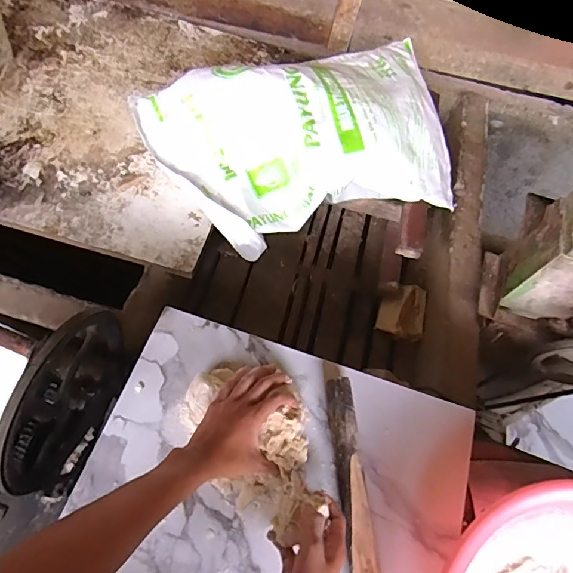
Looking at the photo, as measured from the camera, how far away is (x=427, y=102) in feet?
3.494

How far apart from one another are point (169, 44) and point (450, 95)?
842mm

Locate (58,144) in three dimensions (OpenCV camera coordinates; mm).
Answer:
(-536, -334, 1064)

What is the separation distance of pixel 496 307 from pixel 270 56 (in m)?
0.902

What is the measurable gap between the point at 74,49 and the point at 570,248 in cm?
126.5

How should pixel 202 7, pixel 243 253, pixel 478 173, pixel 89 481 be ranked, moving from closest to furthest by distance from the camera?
pixel 89 481 → pixel 243 253 → pixel 478 173 → pixel 202 7

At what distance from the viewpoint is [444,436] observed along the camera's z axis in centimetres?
64.9

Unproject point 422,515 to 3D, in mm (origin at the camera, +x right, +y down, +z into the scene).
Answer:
(182, 306, 603)

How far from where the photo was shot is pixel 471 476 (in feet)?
2.091

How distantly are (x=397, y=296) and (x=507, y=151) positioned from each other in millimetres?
741

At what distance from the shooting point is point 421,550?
0.581 m

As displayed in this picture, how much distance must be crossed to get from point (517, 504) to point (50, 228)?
966mm

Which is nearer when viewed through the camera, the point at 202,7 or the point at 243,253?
the point at 243,253

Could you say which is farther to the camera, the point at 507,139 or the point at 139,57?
the point at 507,139

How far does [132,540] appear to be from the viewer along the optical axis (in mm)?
416

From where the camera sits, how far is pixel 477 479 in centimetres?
63.5

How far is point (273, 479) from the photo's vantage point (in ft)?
1.947

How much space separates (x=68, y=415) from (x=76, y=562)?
0.967 feet

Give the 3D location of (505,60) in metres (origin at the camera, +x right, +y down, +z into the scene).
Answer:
(0.627, -0.647, 1.294)

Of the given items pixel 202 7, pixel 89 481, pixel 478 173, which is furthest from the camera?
pixel 202 7

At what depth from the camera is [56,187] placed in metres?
1.008

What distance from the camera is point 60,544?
359mm

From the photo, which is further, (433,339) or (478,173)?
(478,173)
